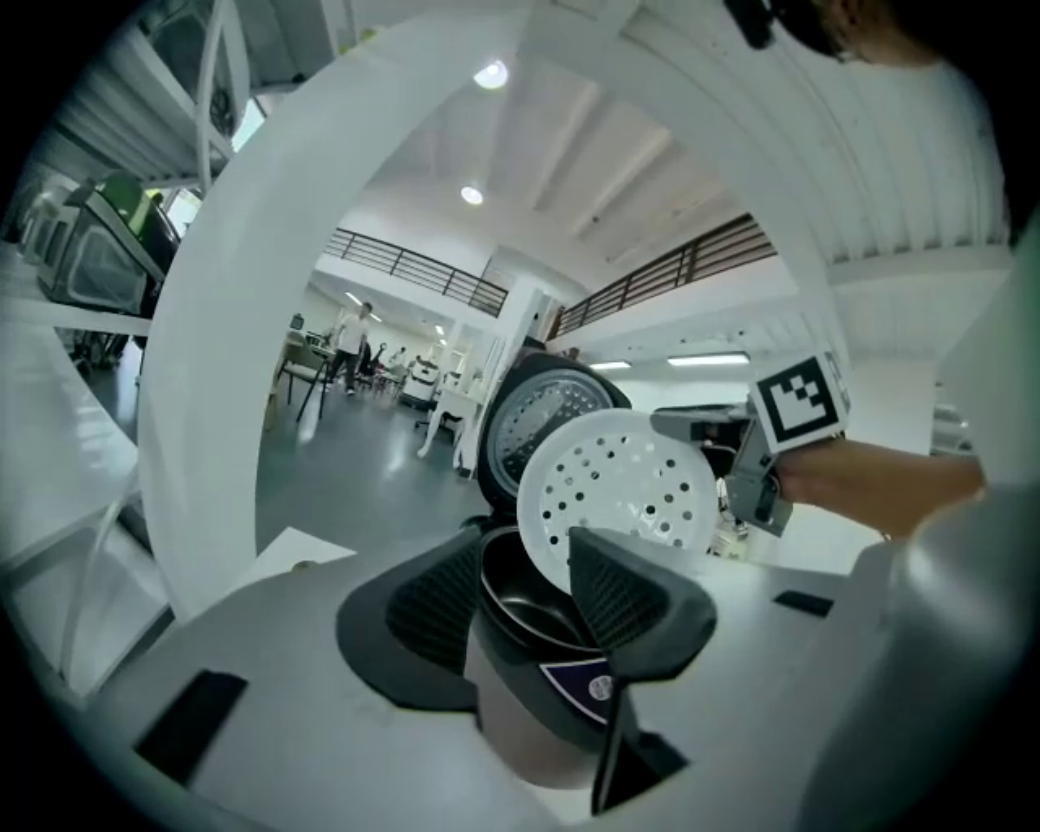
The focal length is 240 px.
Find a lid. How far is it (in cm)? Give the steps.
Position in the image: (546, 390)
Edges: (476, 474), (589, 369)
Apparent span = sqrt((589 - 476)**2 + (474 - 369)**2) = 154 px
Physical span ~ 23.7 cm
Depth = focal length * physical span / apparent span = 240 * 23.7 / 154 = 36.9 cm
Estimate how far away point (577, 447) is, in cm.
27.2
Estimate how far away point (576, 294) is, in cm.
623.4
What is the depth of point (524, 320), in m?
2.331
